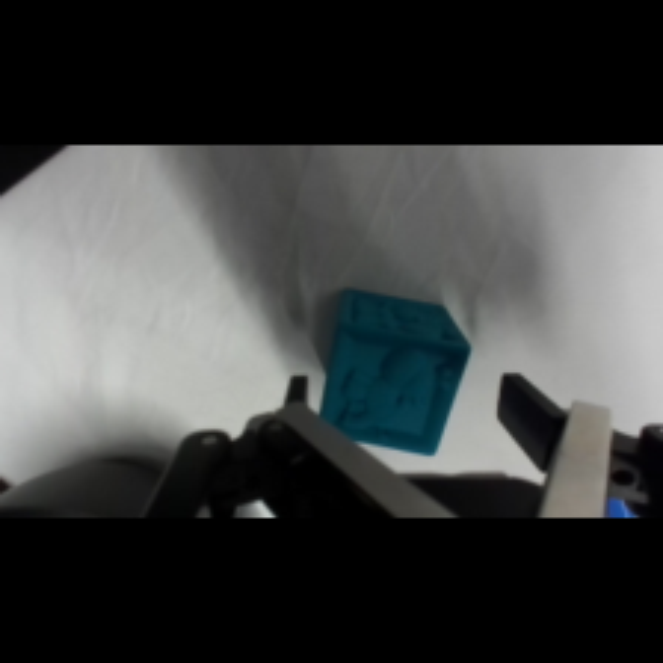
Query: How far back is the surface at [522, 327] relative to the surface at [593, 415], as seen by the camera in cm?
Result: 8.0
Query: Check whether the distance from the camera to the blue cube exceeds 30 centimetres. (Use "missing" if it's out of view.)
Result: Nope.
